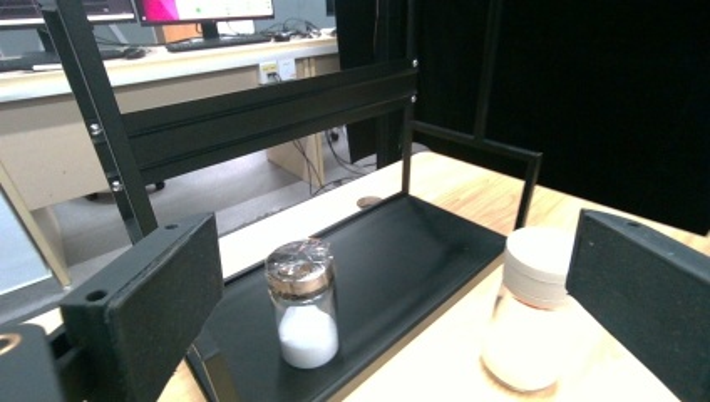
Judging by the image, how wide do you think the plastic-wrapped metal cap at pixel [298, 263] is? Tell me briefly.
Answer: Looks like 5.1 centimeters.
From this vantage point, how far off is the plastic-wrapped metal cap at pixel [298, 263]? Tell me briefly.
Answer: Somewhere near 28.2 centimeters.
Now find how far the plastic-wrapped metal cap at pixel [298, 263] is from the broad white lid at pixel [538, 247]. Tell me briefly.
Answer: 17.7 centimeters or so.
